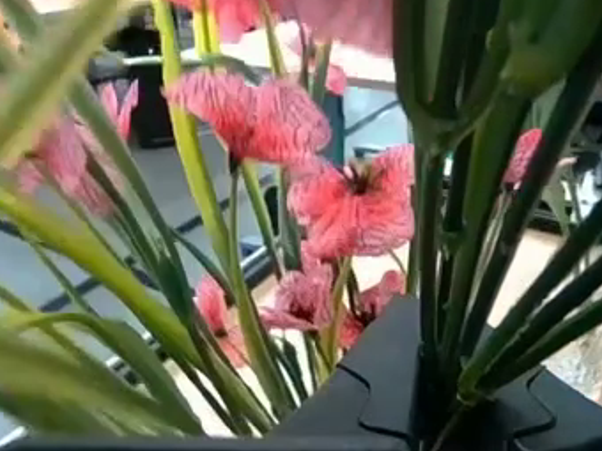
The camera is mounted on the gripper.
depth from camera for pixel (592,365)
I need it in centimetres. No need to be exact. Roughly 46 cm.
Looking at this photo, is pixel (457,324) farther from the camera than pixel (346,423)? True or false? true
How far away does pixel (471,329) sit from the point where this was shot? I need it in centimetres. No need to be exact. Roughly 8 cm from the viewpoint.
I want to know how far pixel (533,374) is from the camera. I need it in centimetres. No need to be exact. It's about 7 cm away.
Distance between pixel (346,423) and pixel (533,374) please
I need it in centimetres. No need to be exact. Close to 3 cm.
Please determine how far apart pixel (471,329) and pixel (592,365) are. I need it in centimetres. No need to be exact. That's roughly 45 cm.
